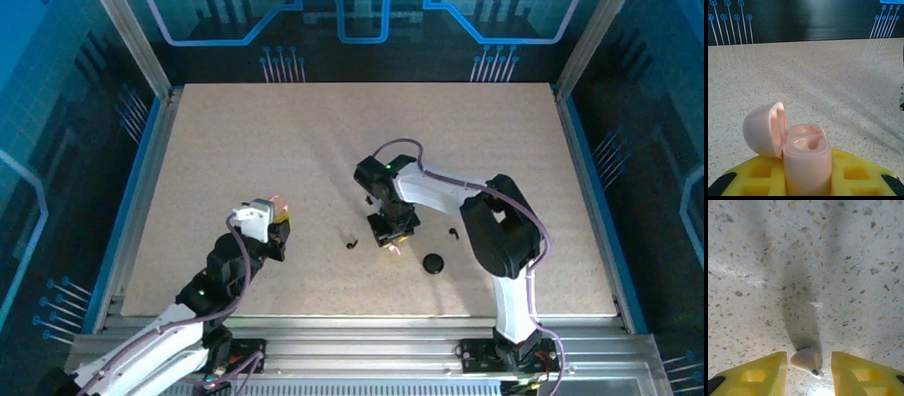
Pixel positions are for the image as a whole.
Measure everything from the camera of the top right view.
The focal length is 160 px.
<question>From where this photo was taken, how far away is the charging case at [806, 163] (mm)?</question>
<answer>about 57 mm</answer>
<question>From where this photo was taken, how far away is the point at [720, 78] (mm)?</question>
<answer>about 387 mm</answer>
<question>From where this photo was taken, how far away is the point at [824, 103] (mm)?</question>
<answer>about 351 mm</answer>
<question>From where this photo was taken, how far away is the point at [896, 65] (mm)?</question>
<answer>about 526 mm</answer>
